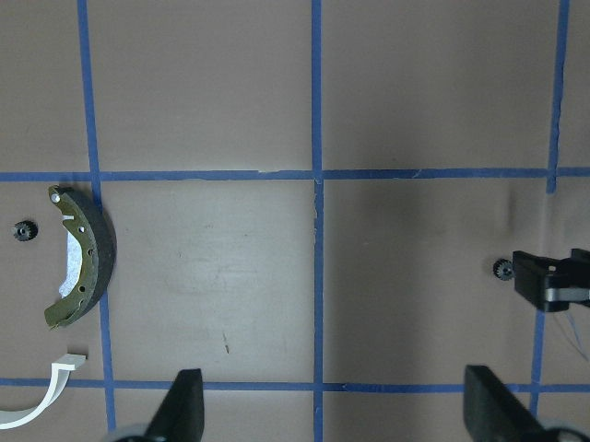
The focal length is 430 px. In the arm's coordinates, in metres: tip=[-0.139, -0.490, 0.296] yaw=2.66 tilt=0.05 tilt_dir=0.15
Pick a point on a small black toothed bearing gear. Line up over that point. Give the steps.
Small black toothed bearing gear: pixel (25, 230)
Going straight down, the gripper lands at: (320, 237)
Offset right in the image ≈ -0.317 m
Offset up in the image ≈ 0.011 m
Image right, in the arm's axes = (cos(yaw), sin(yaw)) = (cos(2.66), sin(2.66)) = (-0.886, 0.463)
Image up, in the arm's axes = (-sin(yaw), cos(yaw)) = (-0.463, -0.886)
Move = offset right · image right + offset up · image up = -0.317 · (-0.886, 0.463) + 0.011 · (-0.463, -0.886) = (0.276, -0.157) m
New position = tip + move = (-0.139, -0.490) + (0.276, -0.157) = (0.137, -0.647) m
Length of the move = √(0.276² + (-0.157)²) = 0.318 m
Lined up before moving (within 0.02 m)? 0.318 ≥ 0.02, so no
